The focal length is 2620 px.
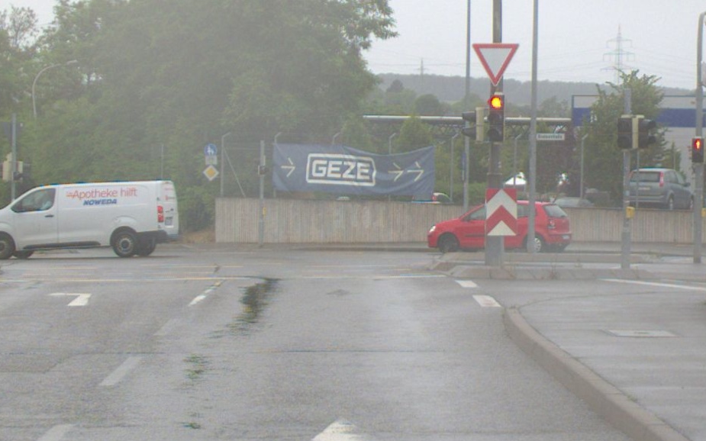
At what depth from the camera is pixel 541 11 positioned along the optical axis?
41.7 meters

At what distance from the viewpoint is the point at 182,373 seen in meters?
19.7

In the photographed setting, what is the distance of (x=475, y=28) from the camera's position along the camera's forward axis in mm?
41744

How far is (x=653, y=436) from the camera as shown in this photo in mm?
14467

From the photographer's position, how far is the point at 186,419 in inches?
641
